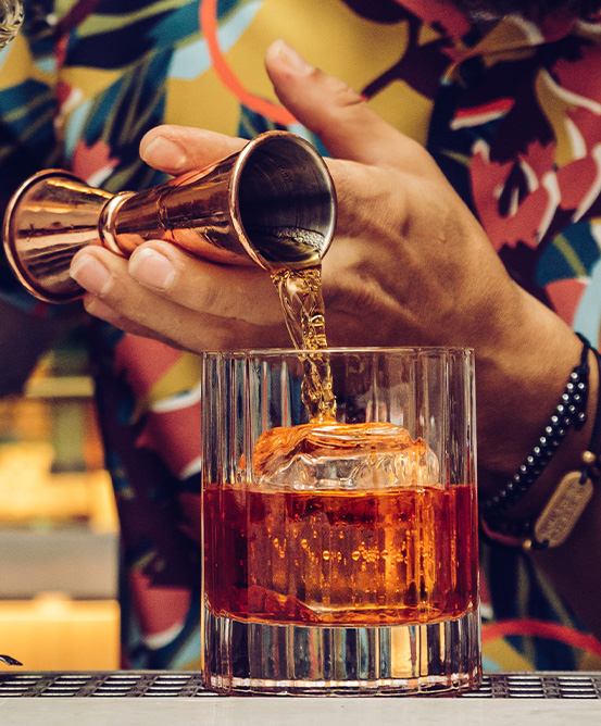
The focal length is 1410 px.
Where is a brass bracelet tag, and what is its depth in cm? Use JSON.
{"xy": [563, 510], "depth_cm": 51.5}
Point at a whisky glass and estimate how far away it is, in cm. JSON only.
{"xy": [339, 524], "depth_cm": 34.7}
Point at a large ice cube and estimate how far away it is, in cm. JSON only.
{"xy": [341, 458], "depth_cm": 34.9}
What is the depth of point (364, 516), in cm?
34.8
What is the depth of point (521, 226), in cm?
58.7
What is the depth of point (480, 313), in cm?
52.1
